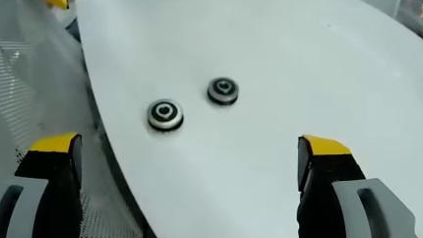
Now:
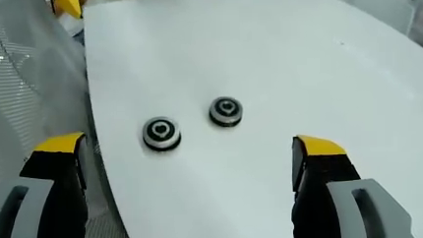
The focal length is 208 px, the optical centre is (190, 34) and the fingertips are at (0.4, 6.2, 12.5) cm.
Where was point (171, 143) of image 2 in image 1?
[174, 124]
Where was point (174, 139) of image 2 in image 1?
[177, 119]
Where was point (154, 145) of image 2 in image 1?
[159, 125]
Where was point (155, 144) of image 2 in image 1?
[160, 124]
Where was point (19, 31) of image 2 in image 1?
[10, 30]
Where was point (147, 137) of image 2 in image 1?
[151, 118]
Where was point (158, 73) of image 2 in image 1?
[155, 58]
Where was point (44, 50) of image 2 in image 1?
[37, 45]
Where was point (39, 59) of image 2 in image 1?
[33, 54]
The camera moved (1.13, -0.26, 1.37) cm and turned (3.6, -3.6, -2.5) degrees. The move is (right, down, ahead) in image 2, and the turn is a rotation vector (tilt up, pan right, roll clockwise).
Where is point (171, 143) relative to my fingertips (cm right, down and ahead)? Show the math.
In image 1: (174, 124)
Lens distortion: large, but it mostly cancels out here
Without the rotation = (174, 124) rotated by (-3.6, 3.6, 2.5) degrees = (183, 139)
Parallax in x = 183 − 171 = 12 px
Pixels from centre = 183 − 190 = -7 px
Depth = (focal length × move right − pixels from centre × move ahead) / parallax = (208 × 1.13 − (-7) × 1.37) / 12 = (235.04 − (-9.59)) / 12 = 244.63 / 12 = 20.4 cm
Right of the camera ≈ -2.0 cm
Down from the camera ≈ 11.9 cm
From the fingertips = (right, down, depth) − fingertips = (-2.0, 11.9, 20.4) − (0.4, 6.2, 12.5) = (-2.4, 5.7, 7.9) cm
Between the fingers? no
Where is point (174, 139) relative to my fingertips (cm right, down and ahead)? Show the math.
In image 1: (177, 119)
Lens distortion: large, but it mostly cancels out here
Without the rotation = (177, 119) rotated by (-3.6, 3.6, 2.5) degrees = (186, 134)
Parallax in x = 186 − 174 = 12 px
Pixels from centre = 186 − 190 = -4 px
Depth = (focal length × move right − pixels from centre × move ahead) / parallax = (208 × 1.13 − (-4) × 1.37) / 12 = (235.04 − (-5.48)) / 12 = 240.52 / 12 = 20.0 cm
Right of the camera ≈ -1.7 cm
Down from the camera ≈ 11.0 cm
From the fingertips = (right, down, depth) − fingertips = (-1.7, 11.0, 20.0) − (0.4, 6.2, 12.5) = (-2.1, 4.8, 7.5) cm
Between the fingers? no
